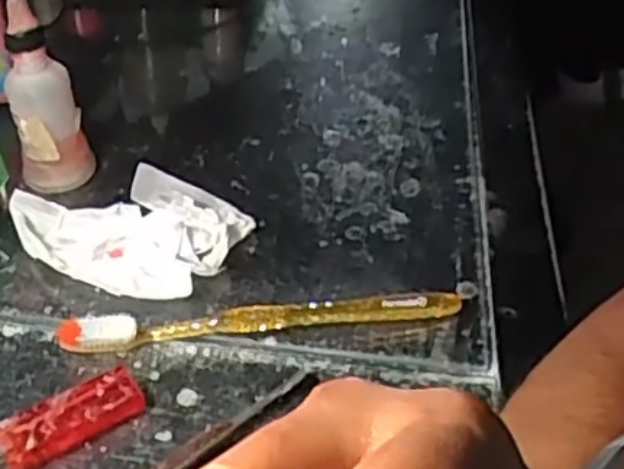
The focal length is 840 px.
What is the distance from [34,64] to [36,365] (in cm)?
16.3

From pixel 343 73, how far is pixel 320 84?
23 mm

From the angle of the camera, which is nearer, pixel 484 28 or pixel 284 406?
pixel 284 406

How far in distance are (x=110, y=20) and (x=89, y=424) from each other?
0.423 m

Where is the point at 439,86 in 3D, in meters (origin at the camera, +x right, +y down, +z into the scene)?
(0.081, -0.096, 0.560)

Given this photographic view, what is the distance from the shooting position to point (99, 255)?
0.439m

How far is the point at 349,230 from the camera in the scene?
0.462 meters

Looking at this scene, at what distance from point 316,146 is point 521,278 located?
145mm

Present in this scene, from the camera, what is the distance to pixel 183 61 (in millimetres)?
727

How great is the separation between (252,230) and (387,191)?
0.081m

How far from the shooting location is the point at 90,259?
43.6 centimetres

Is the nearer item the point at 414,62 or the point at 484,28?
the point at 414,62

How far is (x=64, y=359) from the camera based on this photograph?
1.294 feet

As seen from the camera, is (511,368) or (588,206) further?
(588,206)

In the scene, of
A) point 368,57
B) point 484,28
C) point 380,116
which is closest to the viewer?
point 380,116

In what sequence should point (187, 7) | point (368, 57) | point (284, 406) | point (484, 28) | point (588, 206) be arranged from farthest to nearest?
point (588, 206) > point (484, 28) > point (187, 7) > point (368, 57) > point (284, 406)

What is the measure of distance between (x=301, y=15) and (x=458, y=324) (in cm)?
30.7

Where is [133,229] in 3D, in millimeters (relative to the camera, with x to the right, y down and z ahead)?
(-96, -3, 445)

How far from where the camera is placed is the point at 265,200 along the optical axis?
48.1 cm

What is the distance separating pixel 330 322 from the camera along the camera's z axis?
0.407 m

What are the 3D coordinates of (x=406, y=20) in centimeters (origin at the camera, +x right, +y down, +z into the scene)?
(6.7, -15.5, 62.1)

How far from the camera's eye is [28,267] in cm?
43.9

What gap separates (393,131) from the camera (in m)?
0.524
